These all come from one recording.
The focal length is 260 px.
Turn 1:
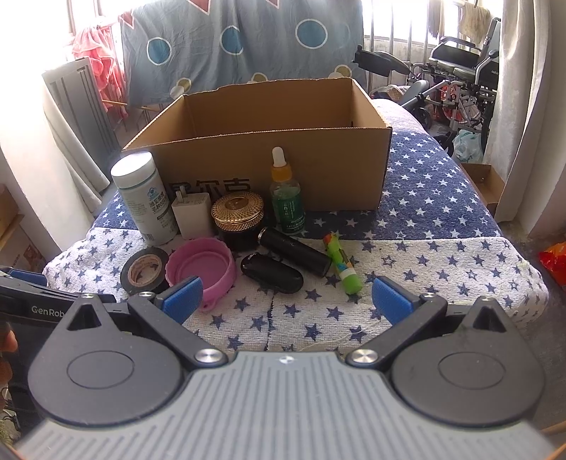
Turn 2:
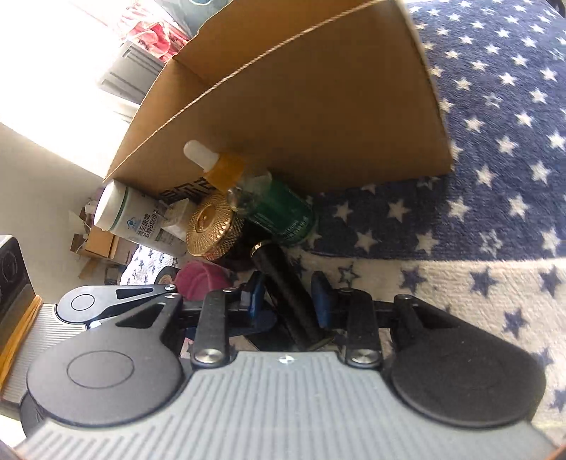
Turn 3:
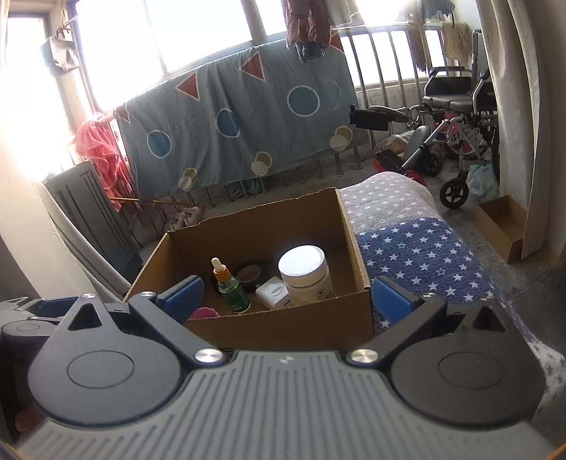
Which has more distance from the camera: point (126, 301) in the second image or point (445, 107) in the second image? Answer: point (445, 107) in the second image
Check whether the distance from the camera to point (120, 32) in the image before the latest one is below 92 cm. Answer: no
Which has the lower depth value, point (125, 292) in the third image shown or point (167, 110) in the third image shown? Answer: point (125, 292) in the third image shown
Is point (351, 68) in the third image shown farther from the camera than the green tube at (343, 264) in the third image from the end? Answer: yes
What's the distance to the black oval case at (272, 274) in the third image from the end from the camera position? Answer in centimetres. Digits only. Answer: 29.6
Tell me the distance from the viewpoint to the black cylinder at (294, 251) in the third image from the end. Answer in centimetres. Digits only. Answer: 31.3
